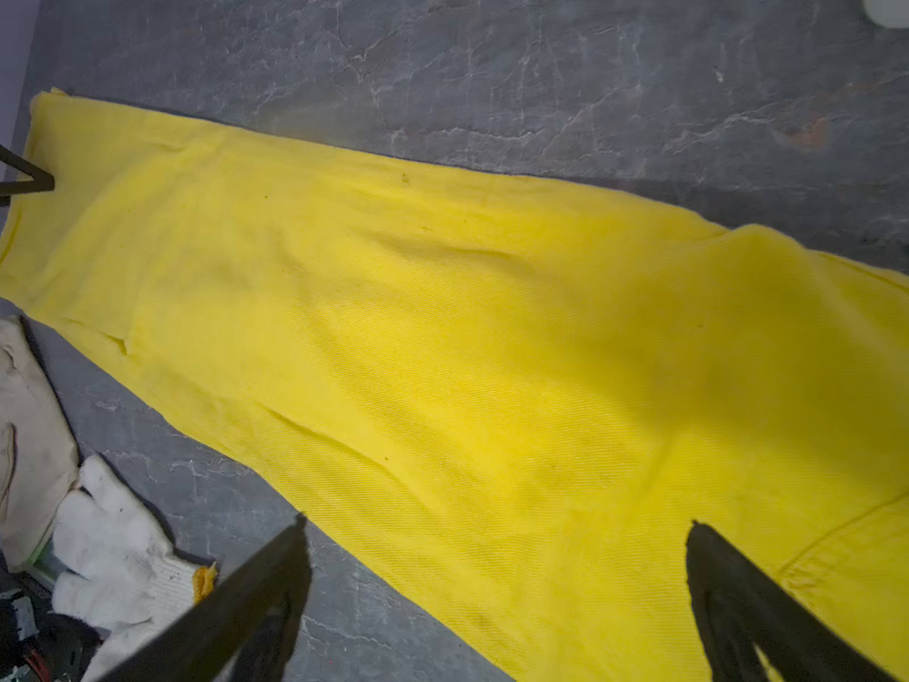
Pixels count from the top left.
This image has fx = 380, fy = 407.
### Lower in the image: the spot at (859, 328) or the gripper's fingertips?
In the image, the gripper's fingertips appear lower than the spot at (859, 328).

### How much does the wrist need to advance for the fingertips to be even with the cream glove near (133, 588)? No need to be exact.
The cream glove near (133, 588) is 12 cm ahead.

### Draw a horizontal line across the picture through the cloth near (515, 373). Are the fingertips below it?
Yes.

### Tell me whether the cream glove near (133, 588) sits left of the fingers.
Yes.

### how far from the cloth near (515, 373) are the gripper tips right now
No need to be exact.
11 cm.

